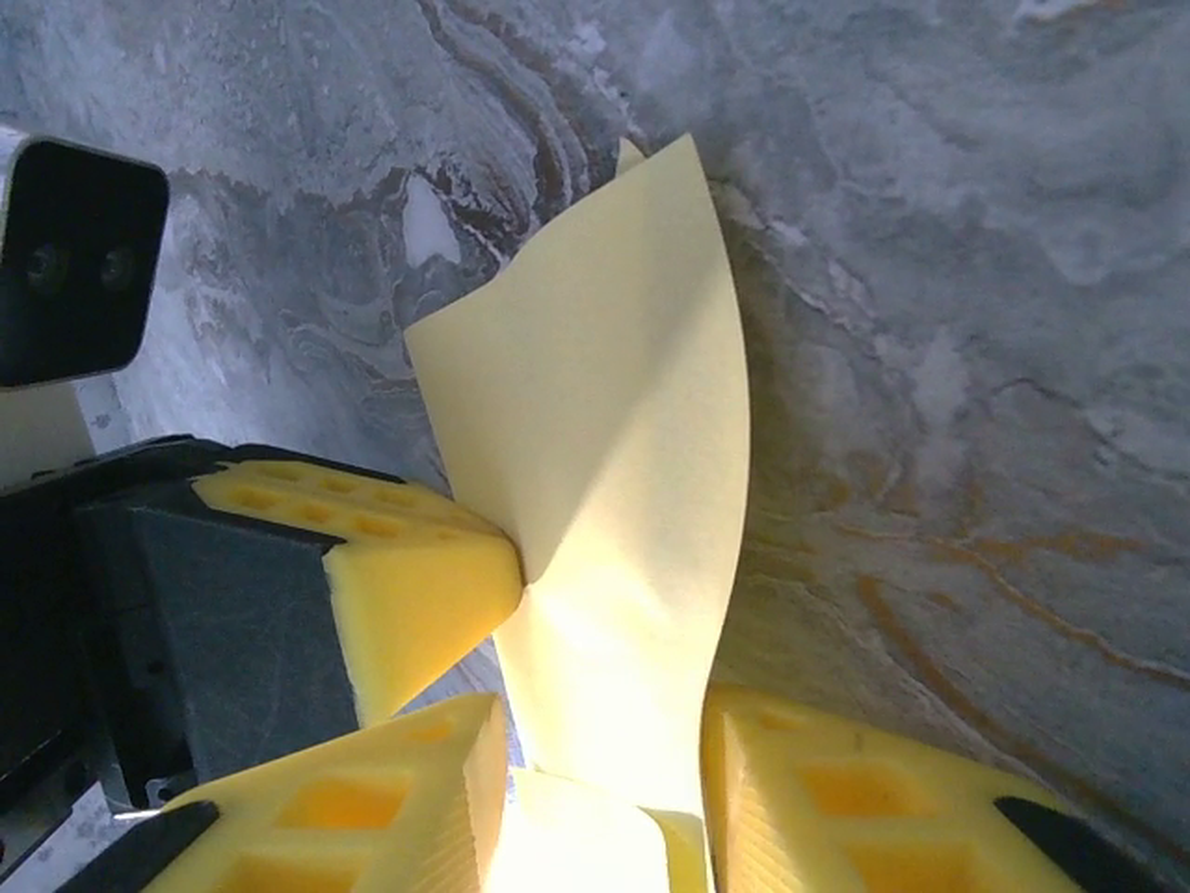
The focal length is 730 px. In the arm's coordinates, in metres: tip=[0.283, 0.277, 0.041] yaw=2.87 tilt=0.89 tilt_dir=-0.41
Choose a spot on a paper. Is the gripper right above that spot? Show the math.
Paper: at (584, 380)
Where the gripper would land: (736, 645)
Gap right in the picture ≈ -0.031 m
Gap up in the picture ≈ 0.036 m
Picture right, in the arm's axes = (cos(yaw), sin(yaw)) = (cos(2.87), sin(2.87)) = (-0.963, 0.268)
Picture up, in the arm's axes = (-sin(yaw), cos(yaw)) = (-0.268, -0.963)
Move = gap right × picture right + gap up × picture up = -0.031 × (-0.963, 0.268) + 0.036 × (-0.268, -0.963) = (0.020, -0.043) m
Goal = tip + move = (0.283, 0.277) + (0.020, -0.043) = (0.303, 0.234) m
Distance to move = √(0.020² + (-0.043)²) = 0.047 m
Lined up (within 0.02 m)? 0.047 ≥ 0.02, so no
